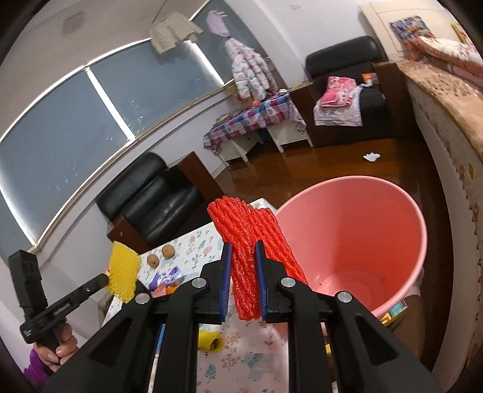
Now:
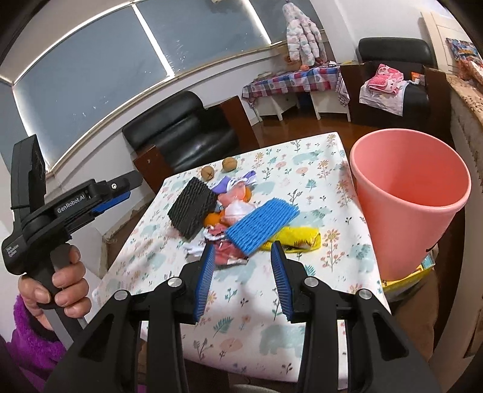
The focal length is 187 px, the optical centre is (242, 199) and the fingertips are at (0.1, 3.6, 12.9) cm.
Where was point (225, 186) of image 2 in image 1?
[156, 283]
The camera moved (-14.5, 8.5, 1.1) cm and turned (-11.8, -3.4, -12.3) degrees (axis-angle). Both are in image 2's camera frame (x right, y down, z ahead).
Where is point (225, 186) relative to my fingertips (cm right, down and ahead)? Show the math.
Same point in image 1: (156, 283)
Lens distortion: too large to triangulate
Depth by eye ≈ 33.7 cm
Right of the camera = (x - centre x) × depth / focal length = (225 - 242) × 33.7 / 187 = -3.1 cm
Down from the camera = (y - centre y) × depth / focal length = (186 - 199) × 33.7 / 187 = -2.3 cm
From the fingertips = (right, down, depth) - fingertips = (-3.1, -2.3, 33.7) - (0.1, 3.6, 12.9) = (-3.2, -5.9, 20.8) cm
Between the fingers? no
